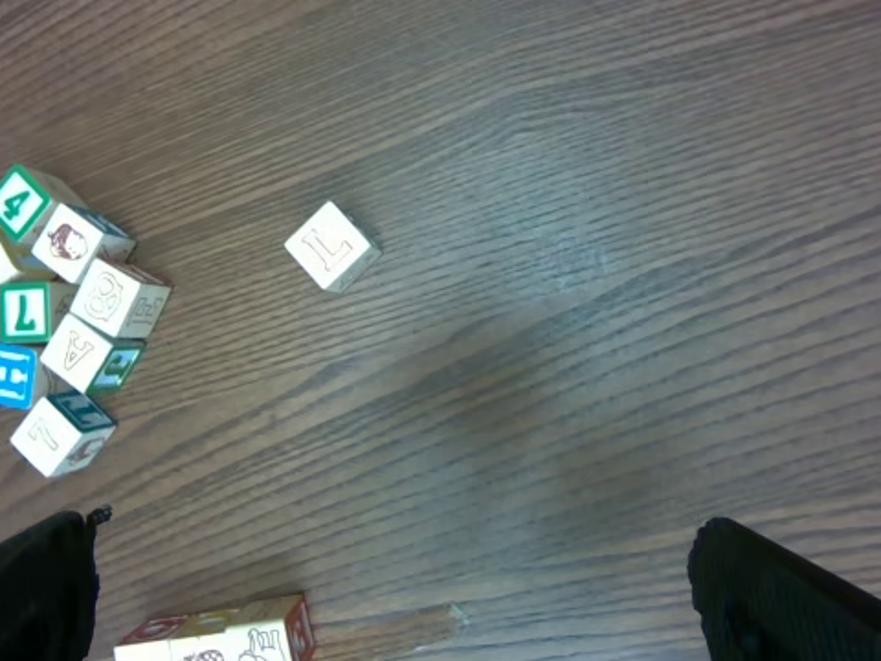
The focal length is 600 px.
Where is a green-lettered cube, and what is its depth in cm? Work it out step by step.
Position in the image: (32, 302)
Edges: (37, 283), (37, 342)
Span in the image = 342 - 283 = 59 px
Actual span ≈ 3.0 cm
Distance = focal length · actual span / span in the image = 600 · 3.0 / 59 = 30.5 cm
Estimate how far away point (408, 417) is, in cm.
29.7
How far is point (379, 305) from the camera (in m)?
0.299
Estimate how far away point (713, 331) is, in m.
0.274
